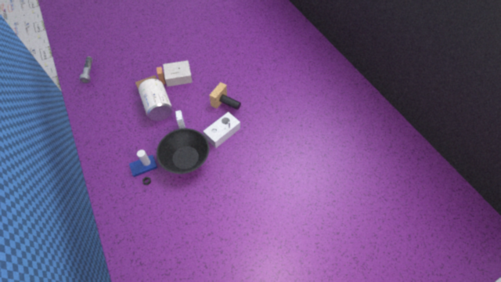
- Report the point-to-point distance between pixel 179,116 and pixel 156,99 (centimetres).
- 8.9 cm
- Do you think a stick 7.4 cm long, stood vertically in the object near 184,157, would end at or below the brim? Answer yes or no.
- no
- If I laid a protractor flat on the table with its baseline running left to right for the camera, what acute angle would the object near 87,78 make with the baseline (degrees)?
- 82 degrees
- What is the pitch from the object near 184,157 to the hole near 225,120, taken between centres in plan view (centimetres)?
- 15.2 cm
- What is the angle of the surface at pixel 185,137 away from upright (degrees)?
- 37 degrees
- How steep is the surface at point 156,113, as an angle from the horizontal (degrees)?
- 90 degrees
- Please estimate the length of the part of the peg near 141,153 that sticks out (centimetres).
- 5.2 cm
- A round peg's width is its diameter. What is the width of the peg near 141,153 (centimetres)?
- 2.0 cm
